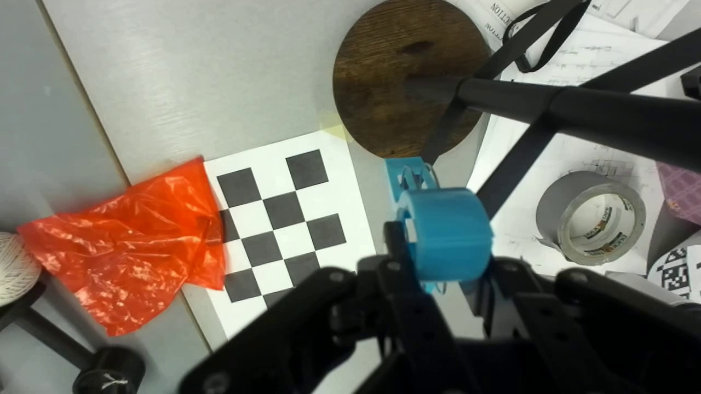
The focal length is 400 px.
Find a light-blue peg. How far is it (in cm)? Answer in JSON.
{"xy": [452, 236], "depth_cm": 13.3}
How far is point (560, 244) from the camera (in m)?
0.452
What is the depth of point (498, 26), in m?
0.421
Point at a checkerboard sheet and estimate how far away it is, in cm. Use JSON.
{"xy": [285, 219], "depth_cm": 47.3}
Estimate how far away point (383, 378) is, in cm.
8.5
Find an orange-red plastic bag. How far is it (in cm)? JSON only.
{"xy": [148, 247], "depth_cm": 44.9}
